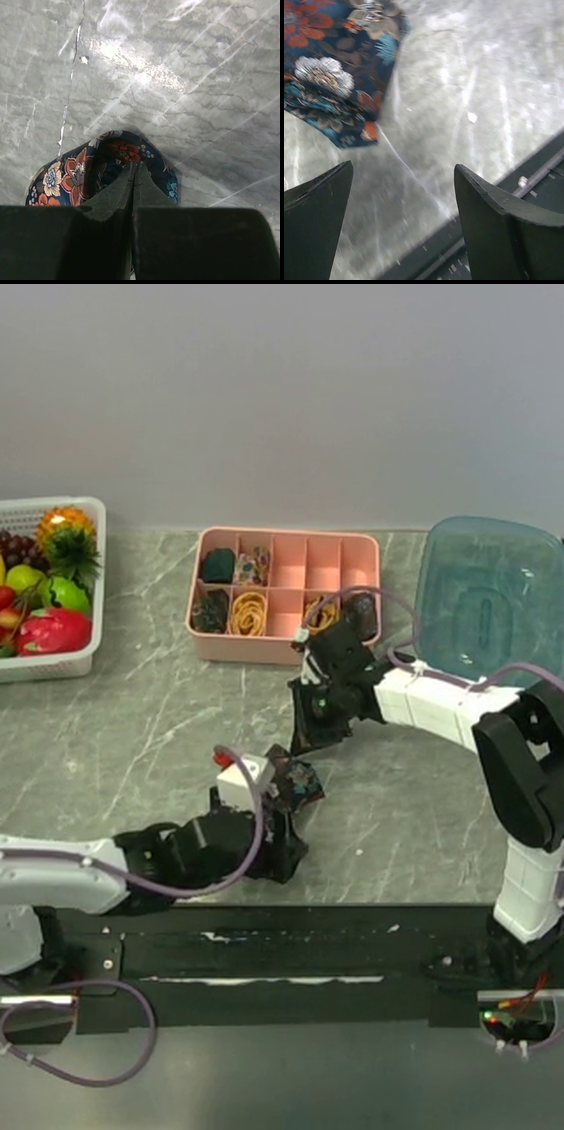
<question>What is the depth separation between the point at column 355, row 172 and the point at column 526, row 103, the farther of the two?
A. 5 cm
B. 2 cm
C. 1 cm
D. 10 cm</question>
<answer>D. 10 cm</answer>
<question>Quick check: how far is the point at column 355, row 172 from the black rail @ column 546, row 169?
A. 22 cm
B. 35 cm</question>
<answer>A. 22 cm</answer>
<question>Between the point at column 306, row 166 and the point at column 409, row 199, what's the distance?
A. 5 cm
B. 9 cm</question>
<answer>B. 9 cm</answer>
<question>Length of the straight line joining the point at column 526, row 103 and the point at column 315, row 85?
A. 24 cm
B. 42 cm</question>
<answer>A. 24 cm</answer>
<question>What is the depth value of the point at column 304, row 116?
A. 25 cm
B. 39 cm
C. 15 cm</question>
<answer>C. 15 cm</answer>
